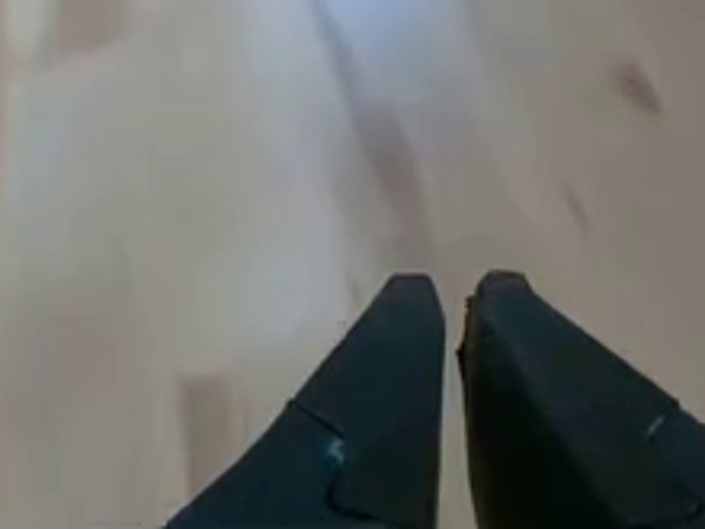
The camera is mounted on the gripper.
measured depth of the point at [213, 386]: 240 millimeters
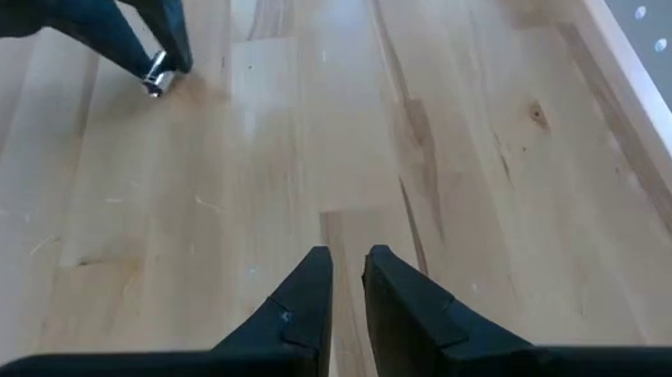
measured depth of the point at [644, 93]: 240 millimeters
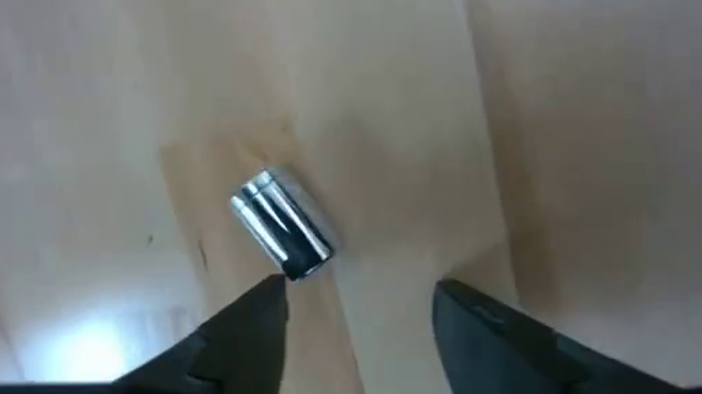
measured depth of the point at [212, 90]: 89 millimeters
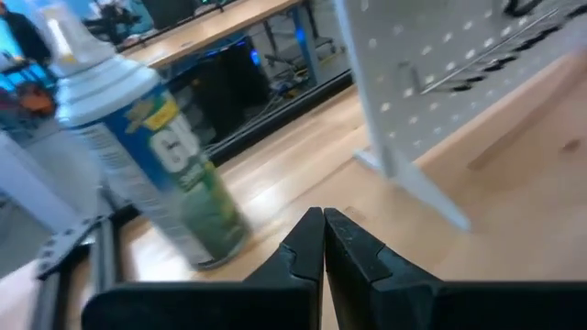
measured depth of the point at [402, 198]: 255 millimeters
